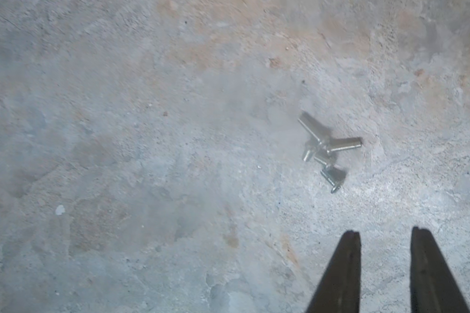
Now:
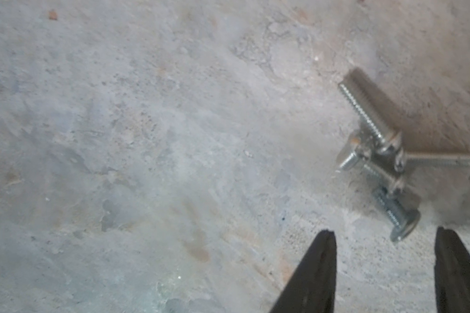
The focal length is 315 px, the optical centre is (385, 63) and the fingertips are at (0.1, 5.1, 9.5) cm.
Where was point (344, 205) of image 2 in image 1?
[309, 186]
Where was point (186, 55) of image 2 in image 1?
[229, 120]
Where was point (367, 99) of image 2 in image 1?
[311, 123]
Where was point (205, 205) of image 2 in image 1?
[237, 205]
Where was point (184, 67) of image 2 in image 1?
[228, 126]
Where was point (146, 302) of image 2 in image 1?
[197, 293]
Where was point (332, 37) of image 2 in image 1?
[293, 100]
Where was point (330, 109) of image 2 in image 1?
[296, 133]
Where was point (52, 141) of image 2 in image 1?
[152, 185]
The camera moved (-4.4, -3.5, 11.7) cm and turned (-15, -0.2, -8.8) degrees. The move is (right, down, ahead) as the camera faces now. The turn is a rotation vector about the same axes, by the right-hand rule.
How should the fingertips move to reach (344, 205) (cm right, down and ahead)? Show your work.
Same point in image 1: (309, 186)
Lens distortion: small
Corrected for the turn = (309, 186) rotated by (15, 0.2, 8.8) degrees = (304, 86)
Parallax in y = 86 - 205 = -119 px
Pixels from centre = 86 - 63 = 23 px
Depth = (focal length * move down - pixels from centre * move ahead) / parallax = (315 * (-3.5) - 23 * 11.7) / (-119) = (-1102.5 - 269.1) / (-119) = -1371.6 / (-119) = 11.5 cm
Right of the camera ~ -1.5 cm
Down from the camera ~ 4.8 cm
From the fingertips = (right, down, depth) - fingertips = (-1.5, 4.8, 11.5) - (0.1, 5.1, 9.5) = (-1.6, -0.3, 2.0) cm
Between the fingers? no
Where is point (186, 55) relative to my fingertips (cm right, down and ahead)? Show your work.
Same point in image 1: (229, 120)
Lens distortion: small
Corrected for the turn = (229, 120) rotated by (15, 0.2, 8.8) degrees = (230, 13)
Parallax in x = 230 - 186 = 44 px
Pixels from centre = 230 - 385 = -155 px
Depth = (focal length * move right - pixels from centre * move ahead) / parallax = (315 * (-4.4) - (-155) * 11.7) / 44 = (-1386 - (-1813.5)) / 44 = 427.5 / 44 = 9.7 cm
Right of the camera = (x - centre x) * depth / focal length = (186 - 385) * 9.7 / 315 = -6.1 cm
Down from the camera = (y - centre y) * depth / focal length = (55 - 63) * 9.7 / 315 = -0.2 cm
From the fingertips = (right, down, depth) - fingertips = (-6.1, -0.2, 9.7) - (0.1, 5.1, 9.5) = (-6.2, -5.3, 0.2) cm
Between the fingers? no
